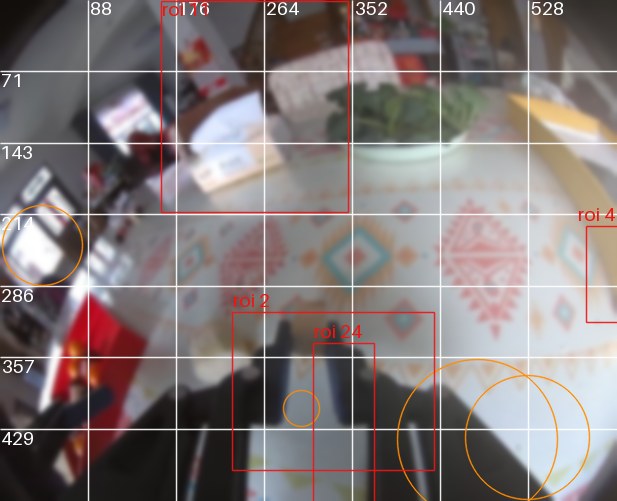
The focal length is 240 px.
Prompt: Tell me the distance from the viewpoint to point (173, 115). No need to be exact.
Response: About 493 cm

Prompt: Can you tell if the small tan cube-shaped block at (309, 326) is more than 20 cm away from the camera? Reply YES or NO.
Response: NO

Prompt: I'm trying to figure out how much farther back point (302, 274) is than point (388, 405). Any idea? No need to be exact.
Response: About 11 cm

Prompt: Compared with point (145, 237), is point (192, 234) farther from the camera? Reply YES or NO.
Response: NO

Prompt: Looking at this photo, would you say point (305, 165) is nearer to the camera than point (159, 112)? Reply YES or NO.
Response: YES

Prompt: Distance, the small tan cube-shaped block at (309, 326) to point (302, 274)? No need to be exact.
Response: About 7 cm

